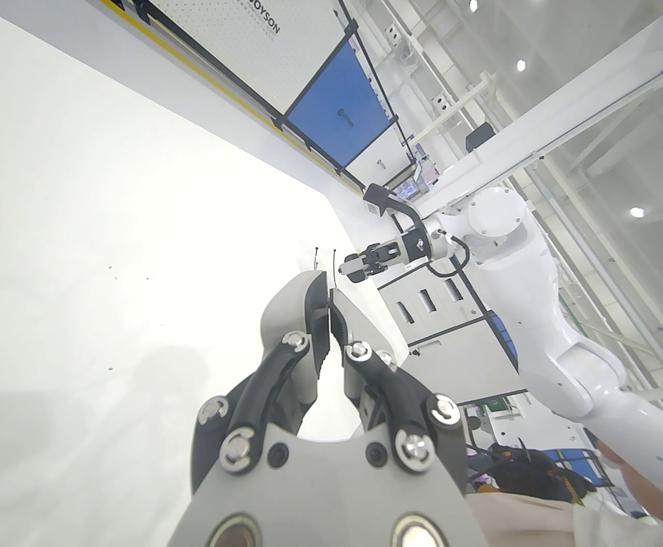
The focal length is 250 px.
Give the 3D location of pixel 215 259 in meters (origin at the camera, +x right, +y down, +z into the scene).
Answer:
(-0.145, -0.038, 0.316)

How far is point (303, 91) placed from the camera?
6.792 feet

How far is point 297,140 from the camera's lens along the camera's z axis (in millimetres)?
2627

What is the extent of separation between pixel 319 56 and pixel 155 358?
2486 millimetres

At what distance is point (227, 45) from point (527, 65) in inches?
149.31

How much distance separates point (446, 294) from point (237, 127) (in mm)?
2000

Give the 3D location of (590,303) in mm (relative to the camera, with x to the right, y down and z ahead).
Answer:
(4140, 235, 3515)

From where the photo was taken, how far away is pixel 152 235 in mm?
262

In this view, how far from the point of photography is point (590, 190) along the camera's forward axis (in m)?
3.10

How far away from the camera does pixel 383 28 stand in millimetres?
3545

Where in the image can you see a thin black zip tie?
(334, 269)

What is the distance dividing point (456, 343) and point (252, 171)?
1.57 metres

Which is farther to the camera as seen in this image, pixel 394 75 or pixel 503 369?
pixel 394 75

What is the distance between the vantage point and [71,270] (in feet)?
0.63

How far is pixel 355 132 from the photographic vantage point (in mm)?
2709

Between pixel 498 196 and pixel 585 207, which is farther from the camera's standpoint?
pixel 585 207

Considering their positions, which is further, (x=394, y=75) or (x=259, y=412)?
(x=394, y=75)

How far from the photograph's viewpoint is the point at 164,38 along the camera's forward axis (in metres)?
1.51
